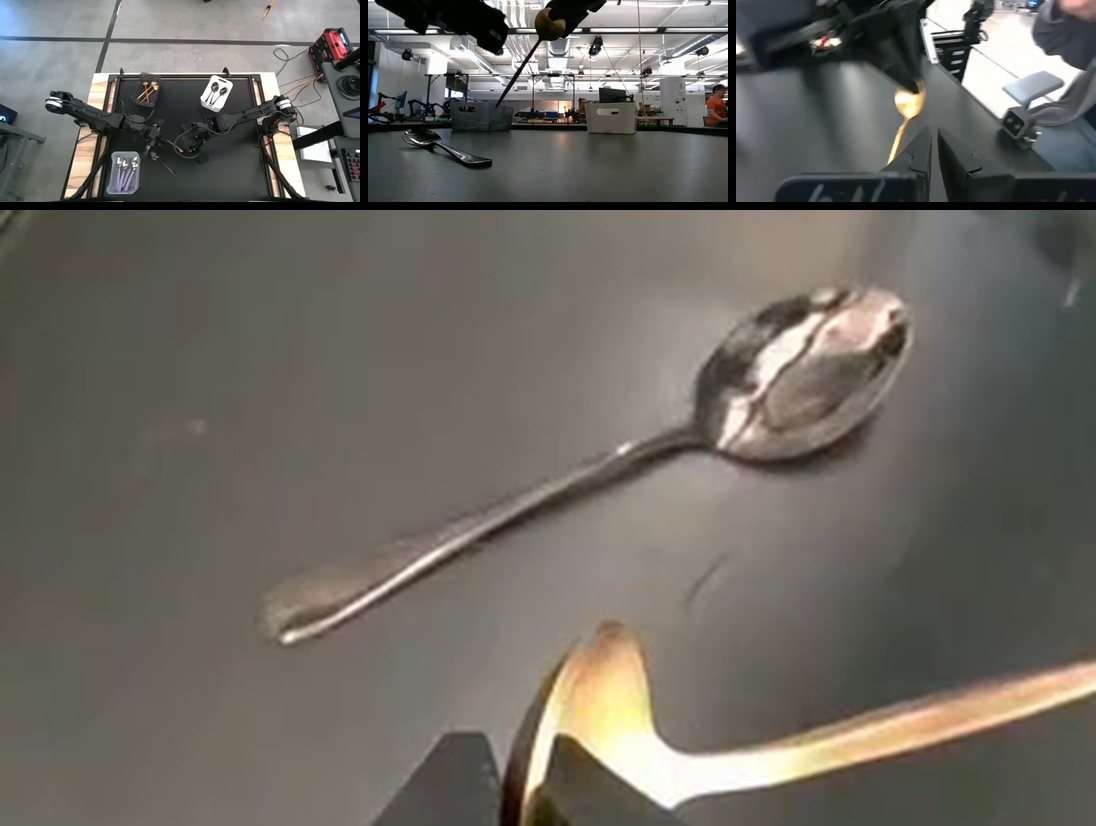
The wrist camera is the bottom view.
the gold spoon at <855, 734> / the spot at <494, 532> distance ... 0.098 meters
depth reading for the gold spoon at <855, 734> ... 0.272 meters
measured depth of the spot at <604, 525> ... 0.294 meters
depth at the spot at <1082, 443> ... 0.303 meters
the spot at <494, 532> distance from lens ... 0.293 meters
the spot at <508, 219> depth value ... 0.335 meters
